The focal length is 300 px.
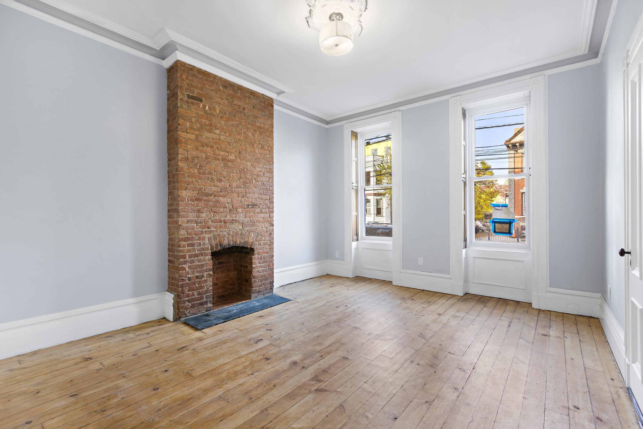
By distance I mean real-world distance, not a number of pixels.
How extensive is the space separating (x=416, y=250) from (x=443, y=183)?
44.4 inches

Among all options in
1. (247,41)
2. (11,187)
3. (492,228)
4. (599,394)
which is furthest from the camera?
(492,228)

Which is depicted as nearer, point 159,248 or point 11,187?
point 11,187

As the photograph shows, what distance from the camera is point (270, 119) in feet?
14.5

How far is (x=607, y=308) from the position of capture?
9.85 ft

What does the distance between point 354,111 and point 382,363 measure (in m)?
4.32

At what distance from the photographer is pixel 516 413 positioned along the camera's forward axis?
1.84m

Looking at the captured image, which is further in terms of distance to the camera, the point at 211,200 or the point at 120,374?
the point at 211,200

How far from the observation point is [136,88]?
3324 millimetres

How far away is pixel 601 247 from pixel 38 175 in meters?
5.77

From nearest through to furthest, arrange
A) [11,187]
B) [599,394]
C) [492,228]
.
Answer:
[599,394] < [11,187] < [492,228]

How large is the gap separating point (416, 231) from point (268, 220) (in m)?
2.35

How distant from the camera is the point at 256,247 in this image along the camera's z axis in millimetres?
4266

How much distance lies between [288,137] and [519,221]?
3.73 m

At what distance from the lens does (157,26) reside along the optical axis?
3.02 m

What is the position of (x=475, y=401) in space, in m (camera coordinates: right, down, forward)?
(1.00, 1.22, 1.96)

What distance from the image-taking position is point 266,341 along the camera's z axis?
9.50 ft

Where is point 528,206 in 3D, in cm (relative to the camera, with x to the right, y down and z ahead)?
(279, -10, 407)

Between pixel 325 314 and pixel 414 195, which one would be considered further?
pixel 414 195

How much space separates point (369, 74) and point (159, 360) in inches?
158

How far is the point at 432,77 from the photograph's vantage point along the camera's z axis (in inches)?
163

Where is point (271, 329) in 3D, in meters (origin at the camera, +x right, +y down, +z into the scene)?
(-0.52, 1.21, 3.18)

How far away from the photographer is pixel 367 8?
2.73 meters
